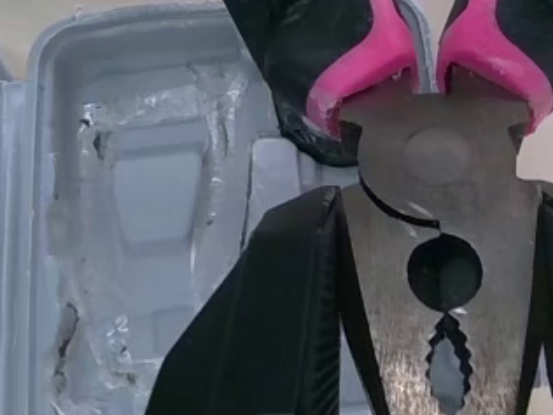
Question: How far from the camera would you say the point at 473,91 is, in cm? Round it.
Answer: Its depth is about 9 cm.

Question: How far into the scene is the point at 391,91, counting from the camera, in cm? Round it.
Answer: I'd say 9 cm.

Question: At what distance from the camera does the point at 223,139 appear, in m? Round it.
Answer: The point at 223,139 sits about 0.21 m away.

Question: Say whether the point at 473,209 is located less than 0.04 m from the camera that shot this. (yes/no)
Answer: no

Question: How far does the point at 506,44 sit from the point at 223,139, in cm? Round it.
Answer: About 13 cm.

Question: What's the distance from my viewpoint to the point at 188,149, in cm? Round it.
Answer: Estimated at 21 cm.

